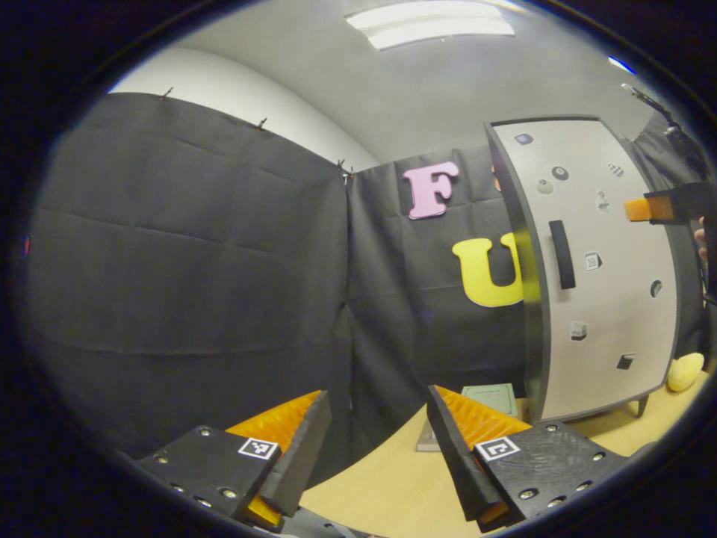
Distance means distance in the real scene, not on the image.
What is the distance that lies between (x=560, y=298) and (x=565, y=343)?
0.11m

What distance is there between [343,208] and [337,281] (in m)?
0.52

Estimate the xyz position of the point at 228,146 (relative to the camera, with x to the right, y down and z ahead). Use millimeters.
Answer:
(-556, -576, 761)

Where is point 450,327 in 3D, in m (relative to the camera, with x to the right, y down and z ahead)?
(0.379, 0.277, 0.907)

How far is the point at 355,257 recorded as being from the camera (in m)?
1.21

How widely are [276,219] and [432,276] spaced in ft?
2.35

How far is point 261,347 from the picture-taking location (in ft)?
2.43

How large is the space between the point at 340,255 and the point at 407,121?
6.976 feet

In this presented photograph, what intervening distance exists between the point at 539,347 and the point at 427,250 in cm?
71.9

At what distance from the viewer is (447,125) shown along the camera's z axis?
2128mm

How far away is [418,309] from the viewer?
3.273 ft

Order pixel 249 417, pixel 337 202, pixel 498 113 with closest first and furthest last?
pixel 249 417 < pixel 337 202 < pixel 498 113

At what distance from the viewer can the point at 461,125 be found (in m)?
2.08

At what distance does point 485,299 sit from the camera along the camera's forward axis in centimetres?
84.7

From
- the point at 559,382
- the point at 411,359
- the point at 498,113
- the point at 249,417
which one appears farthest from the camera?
the point at 498,113

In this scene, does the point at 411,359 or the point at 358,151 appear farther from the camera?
the point at 358,151

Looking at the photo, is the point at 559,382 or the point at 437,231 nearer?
the point at 559,382

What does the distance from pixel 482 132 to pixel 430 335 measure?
2.71 metres

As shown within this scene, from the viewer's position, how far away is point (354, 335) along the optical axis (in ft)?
3.66

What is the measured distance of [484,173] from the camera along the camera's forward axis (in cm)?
99.0

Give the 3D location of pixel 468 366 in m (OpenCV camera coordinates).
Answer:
(0.448, 0.460, 0.834)

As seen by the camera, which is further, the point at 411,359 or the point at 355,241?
the point at 355,241

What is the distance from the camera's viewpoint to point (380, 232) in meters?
1.19
